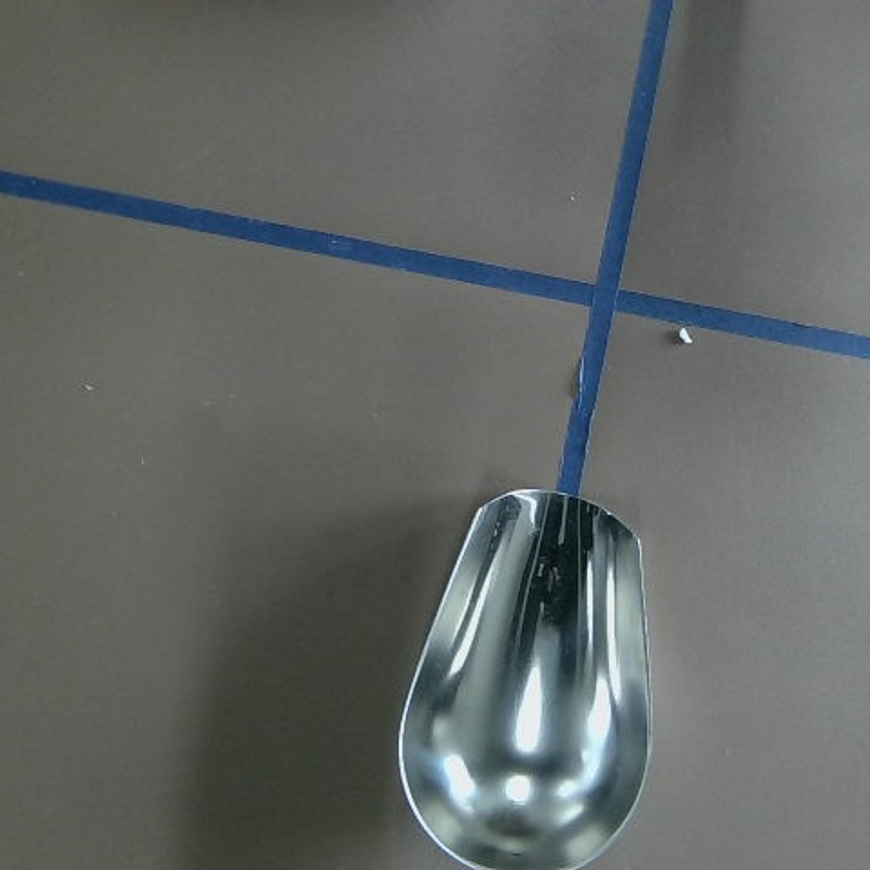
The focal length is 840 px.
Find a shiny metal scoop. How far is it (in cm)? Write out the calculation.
Position in the image: (528, 707)
Edges: (414, 680), (647, 680)
Size in pixels = 647 − 414 = 233 px
Real size ≈ 9.6 cm
Distance from the camera = focal length × real size / size in pixels = 840 × 9.6 / 233 = 34.6 cm
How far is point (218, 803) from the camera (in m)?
0.359
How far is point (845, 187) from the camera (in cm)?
37.7
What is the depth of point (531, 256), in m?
0.373
